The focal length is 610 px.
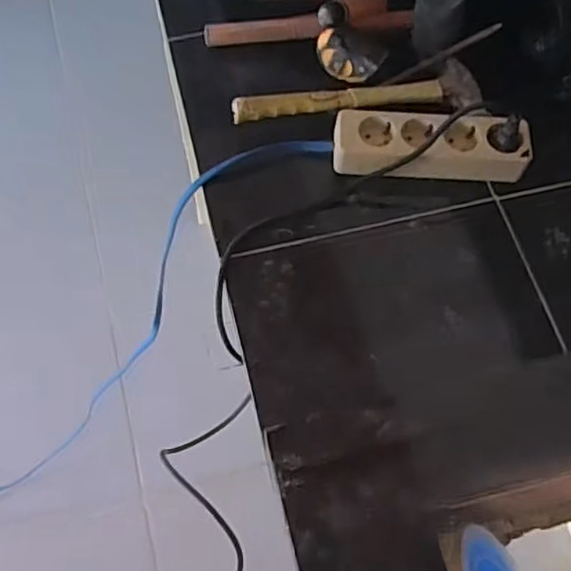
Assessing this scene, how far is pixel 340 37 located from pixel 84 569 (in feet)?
3.574

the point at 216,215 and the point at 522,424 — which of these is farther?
the point at 216,215

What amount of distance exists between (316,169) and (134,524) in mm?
950

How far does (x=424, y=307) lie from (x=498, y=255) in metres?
0.099

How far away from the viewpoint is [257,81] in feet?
2.529

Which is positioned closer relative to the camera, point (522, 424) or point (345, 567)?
point (345, 567)

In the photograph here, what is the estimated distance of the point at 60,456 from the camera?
1302 millimetres

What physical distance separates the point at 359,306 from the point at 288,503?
0.249m

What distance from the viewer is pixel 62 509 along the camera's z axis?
1239 mm

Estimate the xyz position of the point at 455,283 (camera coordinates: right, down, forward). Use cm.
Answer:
(17.3, -0.2, 62.2)

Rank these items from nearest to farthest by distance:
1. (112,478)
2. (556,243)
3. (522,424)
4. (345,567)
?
(345,567) < (522,424) < (556,243) < (112,478)

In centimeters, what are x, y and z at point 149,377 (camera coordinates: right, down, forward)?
(-30.5, 20.5, 136.8)

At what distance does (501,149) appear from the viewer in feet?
2.109

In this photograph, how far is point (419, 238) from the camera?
2.100 feet

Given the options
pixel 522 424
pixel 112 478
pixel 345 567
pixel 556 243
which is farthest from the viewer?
pixel 112 478

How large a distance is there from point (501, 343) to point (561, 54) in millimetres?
321

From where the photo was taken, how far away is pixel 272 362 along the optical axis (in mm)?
576

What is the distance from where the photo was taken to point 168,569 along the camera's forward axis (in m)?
1.272

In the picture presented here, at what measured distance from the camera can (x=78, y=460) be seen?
1.303 metres

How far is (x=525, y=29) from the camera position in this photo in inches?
26.93

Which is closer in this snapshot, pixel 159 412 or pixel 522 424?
pixel 522 424

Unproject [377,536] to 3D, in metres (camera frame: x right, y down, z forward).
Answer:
(0.063, 0.172, 0.420)

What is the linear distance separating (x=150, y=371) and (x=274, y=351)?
85.3cm
